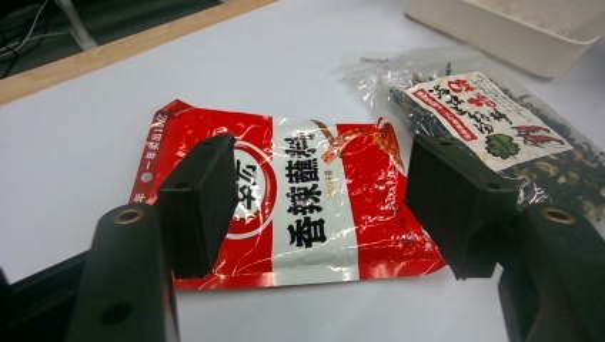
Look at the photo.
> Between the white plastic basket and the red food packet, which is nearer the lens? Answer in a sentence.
Between the red food packet and the white plastic basket, the one closer to the camera is the red food packet.
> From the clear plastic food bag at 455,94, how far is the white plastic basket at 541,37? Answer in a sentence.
The real-world distance between the clear plastic food bag at 455,94 and the white plastic basket at 541,37 is approximately 13.4 cm.
